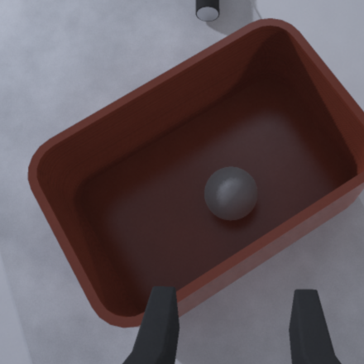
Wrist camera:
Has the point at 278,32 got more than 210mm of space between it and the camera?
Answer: yes
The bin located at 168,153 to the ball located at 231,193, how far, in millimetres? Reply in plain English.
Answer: I'd say 81mm.
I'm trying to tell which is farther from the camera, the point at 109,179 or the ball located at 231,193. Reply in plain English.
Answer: Looks like the point at 109,179.
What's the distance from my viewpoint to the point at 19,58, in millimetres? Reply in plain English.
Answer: Looks like 428mm.
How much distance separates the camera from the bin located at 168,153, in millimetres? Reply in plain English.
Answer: Roughly 373mm from the viewpoint.
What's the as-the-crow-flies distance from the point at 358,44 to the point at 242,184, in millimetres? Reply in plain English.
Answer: Somewhere around 177mm.
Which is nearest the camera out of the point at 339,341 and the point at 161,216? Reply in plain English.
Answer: Should be the point at 339,341.
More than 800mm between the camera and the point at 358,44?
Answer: no
